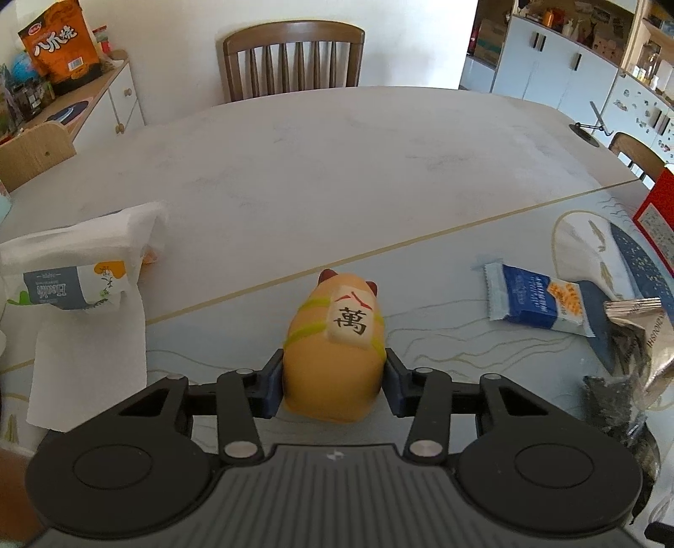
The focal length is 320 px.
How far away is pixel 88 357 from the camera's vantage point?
0.487ft

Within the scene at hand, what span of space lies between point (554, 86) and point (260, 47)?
2.043 metres

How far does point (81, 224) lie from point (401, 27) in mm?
1192

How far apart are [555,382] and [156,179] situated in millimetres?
374

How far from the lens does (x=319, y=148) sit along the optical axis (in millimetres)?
293

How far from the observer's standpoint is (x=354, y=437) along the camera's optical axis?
14.6 centimetres

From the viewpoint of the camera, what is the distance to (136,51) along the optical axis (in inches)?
23.18

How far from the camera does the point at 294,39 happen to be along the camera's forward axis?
747mm

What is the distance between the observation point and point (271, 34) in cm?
70.6

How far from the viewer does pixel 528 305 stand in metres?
0.182

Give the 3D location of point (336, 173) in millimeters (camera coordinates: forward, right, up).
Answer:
(269, 2, 95)

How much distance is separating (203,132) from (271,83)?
28.03 inches

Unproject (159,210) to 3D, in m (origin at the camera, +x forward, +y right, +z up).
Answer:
(0.178, -0.114, 0.045)

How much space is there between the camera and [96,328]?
0.159 m

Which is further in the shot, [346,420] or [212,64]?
[212,64]

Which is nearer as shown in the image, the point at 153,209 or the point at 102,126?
the point at 153,209

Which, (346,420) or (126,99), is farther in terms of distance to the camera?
(126,99)
